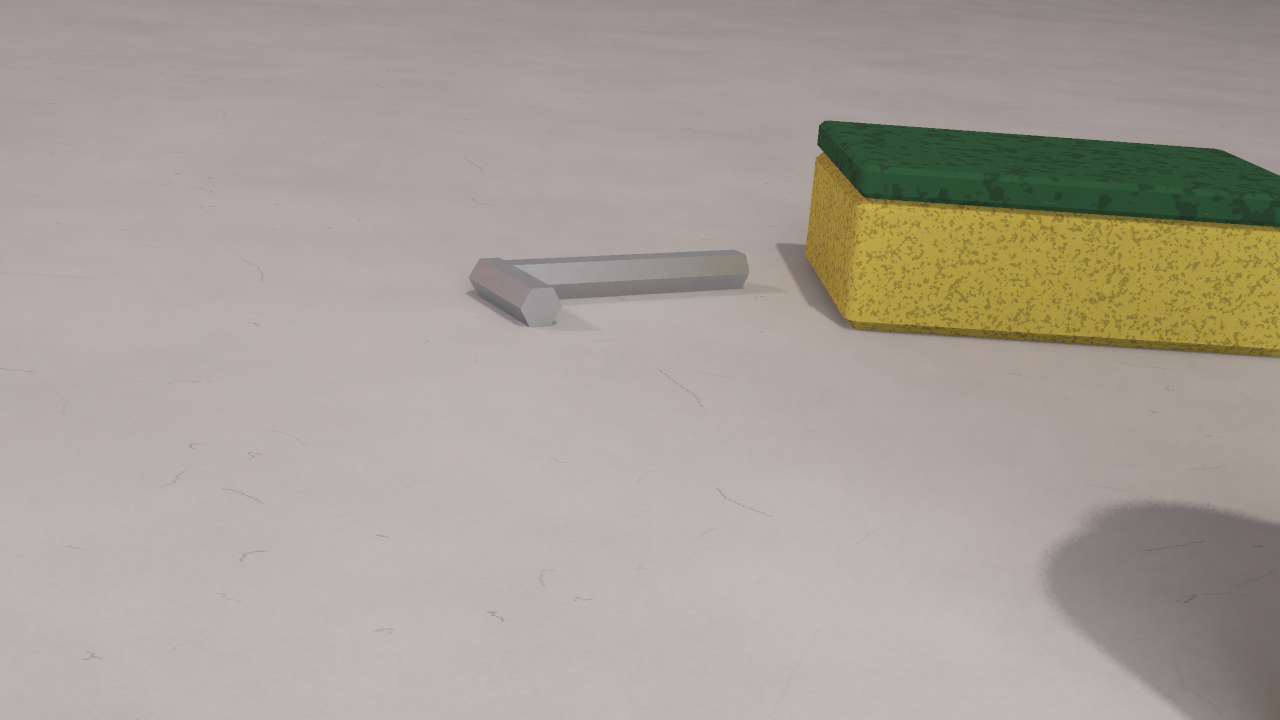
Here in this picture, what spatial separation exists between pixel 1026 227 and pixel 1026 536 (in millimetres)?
103

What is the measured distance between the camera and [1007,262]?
1.026ft

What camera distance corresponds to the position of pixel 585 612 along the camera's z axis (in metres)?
0.189

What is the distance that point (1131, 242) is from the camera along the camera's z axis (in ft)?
1.026

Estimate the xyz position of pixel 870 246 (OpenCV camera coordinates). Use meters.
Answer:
(0.042, -0.021, 0.311)

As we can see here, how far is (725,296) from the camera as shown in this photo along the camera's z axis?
33.4cm

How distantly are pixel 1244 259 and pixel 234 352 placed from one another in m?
0.183

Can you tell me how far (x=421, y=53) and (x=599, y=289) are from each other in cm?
38.6

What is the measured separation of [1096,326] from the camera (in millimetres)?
317

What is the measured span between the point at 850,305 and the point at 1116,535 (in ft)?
0.325

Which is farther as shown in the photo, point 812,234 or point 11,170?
point 11,170

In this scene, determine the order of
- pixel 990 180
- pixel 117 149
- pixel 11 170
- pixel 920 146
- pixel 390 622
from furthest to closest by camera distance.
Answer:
pixel 117 149, pixel 11 170, pixel 920 146, pixel 990 180, pixel 390 622

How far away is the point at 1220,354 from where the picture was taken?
32.1 cm

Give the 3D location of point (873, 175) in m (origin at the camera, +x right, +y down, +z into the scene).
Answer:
(0.042, -0.033, 0.307)

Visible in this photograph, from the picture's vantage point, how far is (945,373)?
0.961 ft

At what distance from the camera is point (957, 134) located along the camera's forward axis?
356 millimetres

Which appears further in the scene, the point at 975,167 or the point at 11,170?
the point at 11,170
